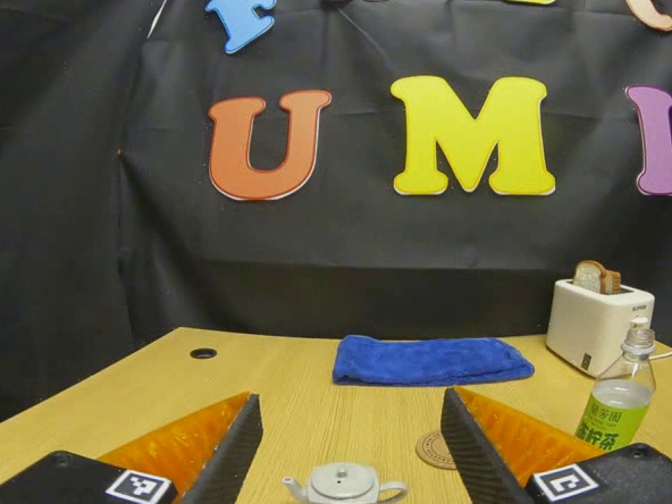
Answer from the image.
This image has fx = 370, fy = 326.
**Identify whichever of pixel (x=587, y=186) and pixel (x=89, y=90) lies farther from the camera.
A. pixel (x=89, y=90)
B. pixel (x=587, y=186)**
A

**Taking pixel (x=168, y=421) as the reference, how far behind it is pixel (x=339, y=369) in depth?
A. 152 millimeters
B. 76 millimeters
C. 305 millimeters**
A

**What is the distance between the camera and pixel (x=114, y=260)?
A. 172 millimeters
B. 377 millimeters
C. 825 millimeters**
C

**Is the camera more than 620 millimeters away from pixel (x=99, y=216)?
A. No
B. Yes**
B

